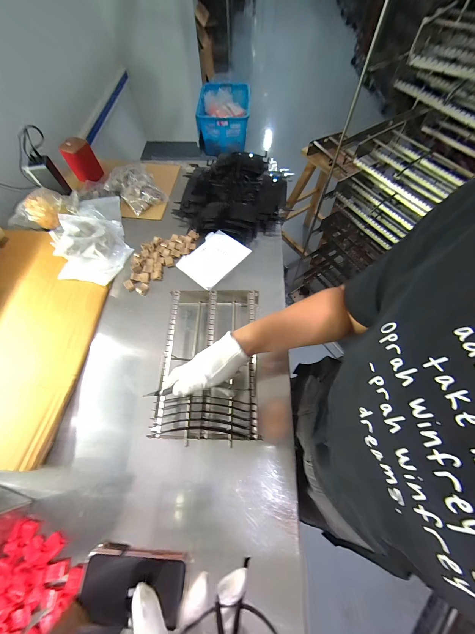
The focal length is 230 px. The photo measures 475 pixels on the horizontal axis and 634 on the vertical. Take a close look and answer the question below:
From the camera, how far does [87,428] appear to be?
46.9cm

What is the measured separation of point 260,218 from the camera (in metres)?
0.67

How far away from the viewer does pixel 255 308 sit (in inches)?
22.96

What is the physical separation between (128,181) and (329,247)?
0.92m

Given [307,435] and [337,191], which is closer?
[307,435]

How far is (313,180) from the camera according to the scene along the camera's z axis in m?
1.32

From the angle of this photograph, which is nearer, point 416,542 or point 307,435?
point 416,542

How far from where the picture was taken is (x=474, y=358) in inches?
6.24

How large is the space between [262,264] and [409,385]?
49.3 centimetres

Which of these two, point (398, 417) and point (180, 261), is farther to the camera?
point (180, 261)

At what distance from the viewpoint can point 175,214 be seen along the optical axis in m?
0.72

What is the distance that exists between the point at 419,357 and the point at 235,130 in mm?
2680

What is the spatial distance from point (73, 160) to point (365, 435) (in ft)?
3.36

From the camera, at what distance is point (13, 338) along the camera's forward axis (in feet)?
1.78

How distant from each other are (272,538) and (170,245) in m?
0.69

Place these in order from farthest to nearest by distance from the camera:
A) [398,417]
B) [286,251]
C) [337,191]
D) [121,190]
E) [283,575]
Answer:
[286,251]
[337,191]
[121,190]
[283,575]
[398,417]

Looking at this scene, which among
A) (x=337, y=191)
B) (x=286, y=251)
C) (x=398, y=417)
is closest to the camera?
(x=398, y=417)

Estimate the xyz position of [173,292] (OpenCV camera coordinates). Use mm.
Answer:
(-152, -57, 533)

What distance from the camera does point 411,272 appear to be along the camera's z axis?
23.6 cm

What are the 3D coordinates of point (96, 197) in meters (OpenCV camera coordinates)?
(-0.446, -0.378, 0.712)

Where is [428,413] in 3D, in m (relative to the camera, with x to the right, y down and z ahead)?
(0.148, 0.075, 0.175)

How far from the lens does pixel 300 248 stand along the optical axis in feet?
4.94

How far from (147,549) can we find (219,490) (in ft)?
0.45
